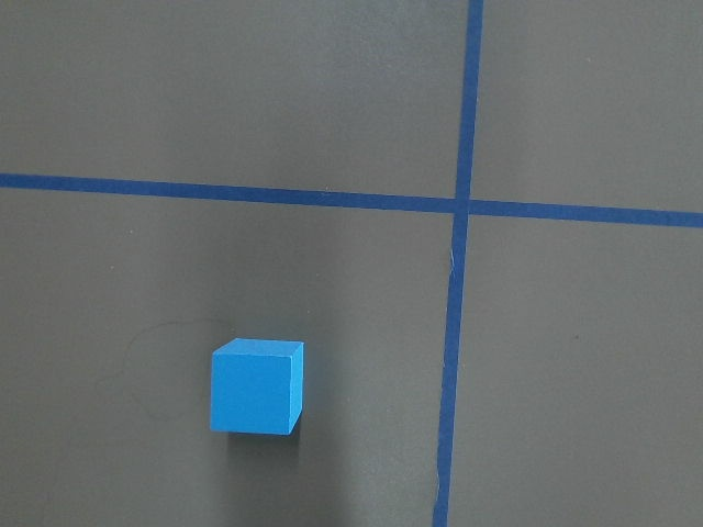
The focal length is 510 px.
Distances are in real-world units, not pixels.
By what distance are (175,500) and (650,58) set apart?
45.7cm

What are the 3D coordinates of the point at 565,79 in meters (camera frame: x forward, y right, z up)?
(0.349, 0.147, 0.126)

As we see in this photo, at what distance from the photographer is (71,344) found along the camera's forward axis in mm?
367

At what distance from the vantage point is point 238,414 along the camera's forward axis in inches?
12.09

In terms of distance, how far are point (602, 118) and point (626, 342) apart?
156mm

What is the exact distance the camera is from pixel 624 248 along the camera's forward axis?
349mm

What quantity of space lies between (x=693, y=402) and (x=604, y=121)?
20.4 cm

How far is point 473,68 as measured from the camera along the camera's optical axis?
1.151ft

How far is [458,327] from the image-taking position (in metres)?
0.35

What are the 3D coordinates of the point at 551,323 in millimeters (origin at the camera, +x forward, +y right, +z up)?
(352, 139, -43)

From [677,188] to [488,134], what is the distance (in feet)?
0.44

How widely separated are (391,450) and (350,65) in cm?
27.3

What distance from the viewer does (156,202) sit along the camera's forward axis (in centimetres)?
36.2

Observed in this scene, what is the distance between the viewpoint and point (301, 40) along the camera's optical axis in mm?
356

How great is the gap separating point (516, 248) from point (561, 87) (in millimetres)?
115

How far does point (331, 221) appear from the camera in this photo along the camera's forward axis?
1.173 feet

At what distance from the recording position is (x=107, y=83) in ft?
1.19

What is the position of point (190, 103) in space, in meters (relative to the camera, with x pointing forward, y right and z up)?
(0.360, -0.114, 0.112)
